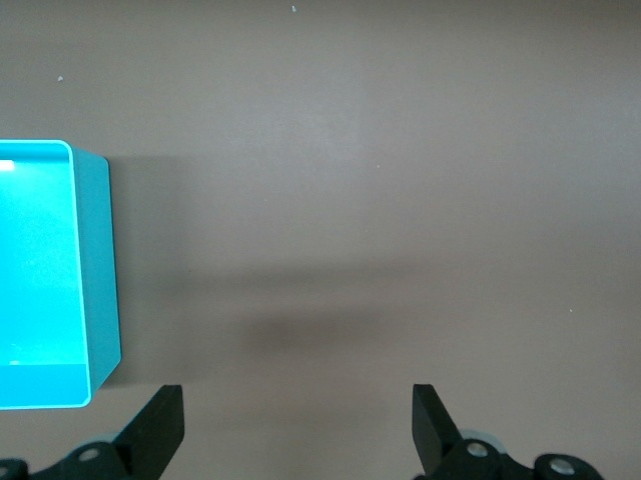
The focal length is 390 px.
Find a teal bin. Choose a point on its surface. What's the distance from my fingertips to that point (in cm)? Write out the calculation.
Where the fingertips would meet: at (299, 390), depth ~ 16.4 cm
Teal bin: at (58, 302), depth ~ 54.1 cm
Forward = object depth - fingertip depth = 54.1 - 16.4 = 37.7 cm
Right of the fingertips ~ -36.2 cm
Down from the fingertips ~ 2.0 cm
Total distance = sqrt(forward**2 + right**2 + down**2) = sqrt(37.7**2 + (-36.2)**2 + 2.0**2) = 52.3 cm
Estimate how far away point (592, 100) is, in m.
0.54
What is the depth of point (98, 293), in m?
0.49
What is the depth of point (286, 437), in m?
0.59
